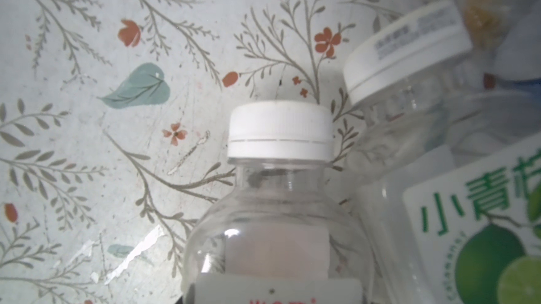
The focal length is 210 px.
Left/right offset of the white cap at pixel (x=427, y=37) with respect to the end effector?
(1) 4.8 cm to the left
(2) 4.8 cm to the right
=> (2)
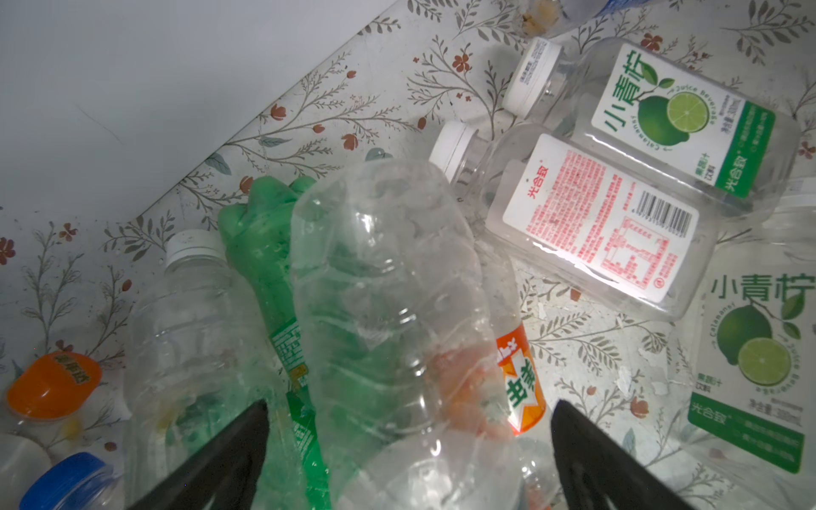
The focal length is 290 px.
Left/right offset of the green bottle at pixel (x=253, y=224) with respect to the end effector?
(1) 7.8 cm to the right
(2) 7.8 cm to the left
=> (2)
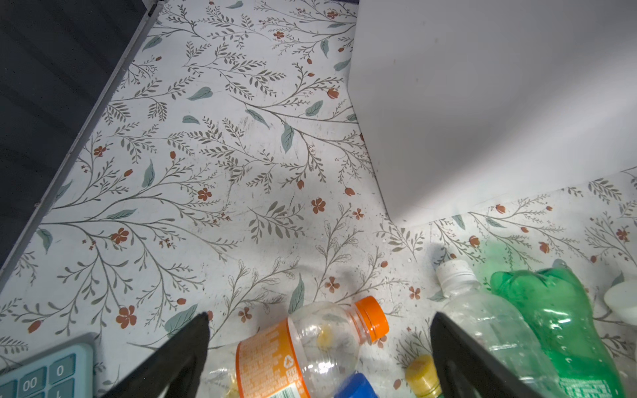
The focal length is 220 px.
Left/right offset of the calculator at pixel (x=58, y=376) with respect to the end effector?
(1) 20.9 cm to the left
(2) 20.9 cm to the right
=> (1)
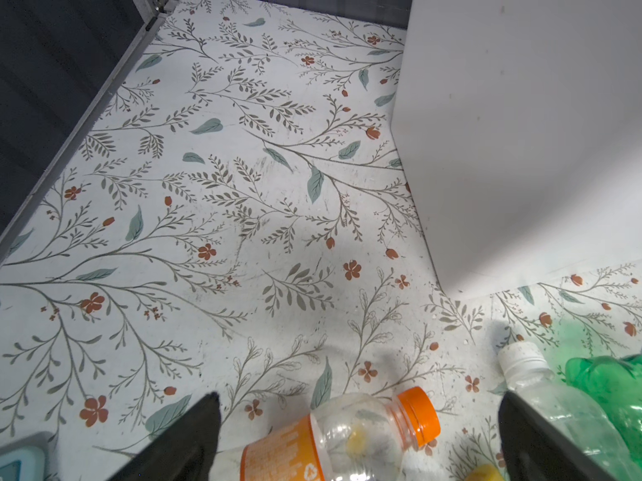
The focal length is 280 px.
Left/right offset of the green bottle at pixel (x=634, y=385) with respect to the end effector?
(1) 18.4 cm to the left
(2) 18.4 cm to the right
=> (2)
